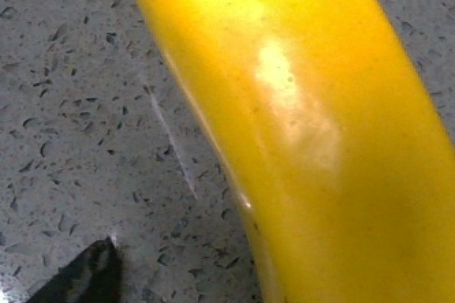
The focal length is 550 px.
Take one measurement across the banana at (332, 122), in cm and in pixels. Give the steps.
Actual size ≈ 3.3 cm
Opposite edges: (220, 158), (427, 92)
Size in the image = √((427 − 220)² + (158 − 92)²) = 217 px
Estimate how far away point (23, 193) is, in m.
0.105
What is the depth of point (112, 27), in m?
0.117
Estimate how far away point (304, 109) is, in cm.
7.6
